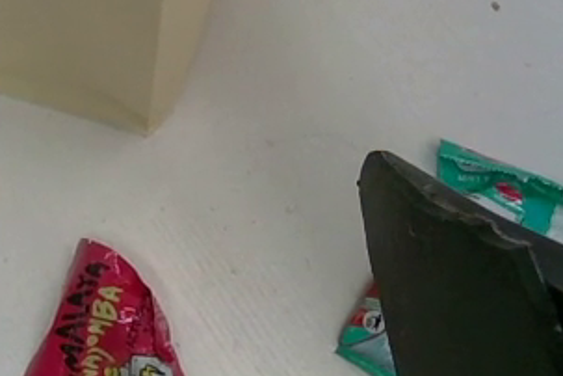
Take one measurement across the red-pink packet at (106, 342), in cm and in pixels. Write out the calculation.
True span ≈ 7.2 cm
Edges: (54, 321), (183, 375)
Apparent span = sqrt((183 - 54)^2 + (375 - 321)^2) = 140 px
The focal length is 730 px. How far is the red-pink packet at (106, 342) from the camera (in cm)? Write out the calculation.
Depth = focal length * true span / apparent span = 730 * 7.2 / 140 = 37.5 cm
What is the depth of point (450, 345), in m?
0.103
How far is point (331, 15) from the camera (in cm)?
46.9
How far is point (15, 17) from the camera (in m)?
0.325
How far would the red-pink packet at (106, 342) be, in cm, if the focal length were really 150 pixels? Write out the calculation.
Depth = focal length * true span / apparent span = 150 * 7.2 / 140 = 7.7 cm
